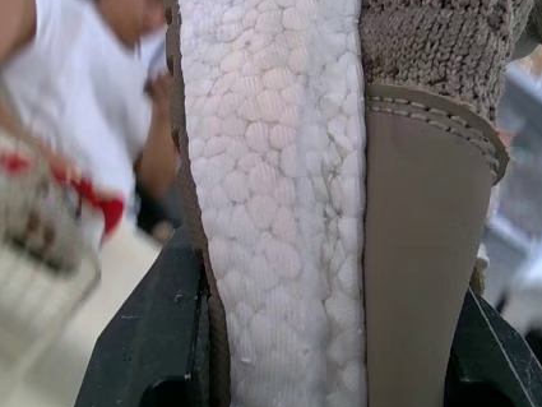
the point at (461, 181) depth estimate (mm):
62
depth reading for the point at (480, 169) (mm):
63
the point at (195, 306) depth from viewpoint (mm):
63
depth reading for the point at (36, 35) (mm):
895
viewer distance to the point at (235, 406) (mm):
63
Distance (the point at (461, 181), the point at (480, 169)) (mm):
3
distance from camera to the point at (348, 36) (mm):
68
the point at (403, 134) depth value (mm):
63
